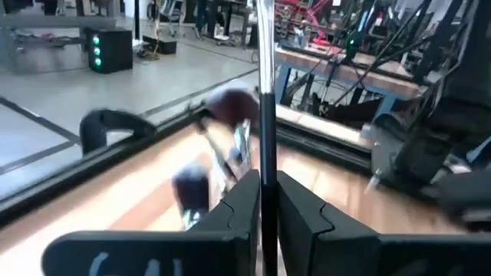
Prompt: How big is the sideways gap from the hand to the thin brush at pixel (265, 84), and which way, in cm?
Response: left by 0.3cm

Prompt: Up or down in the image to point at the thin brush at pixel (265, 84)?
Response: up

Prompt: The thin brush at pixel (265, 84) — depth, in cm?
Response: 9.4cm

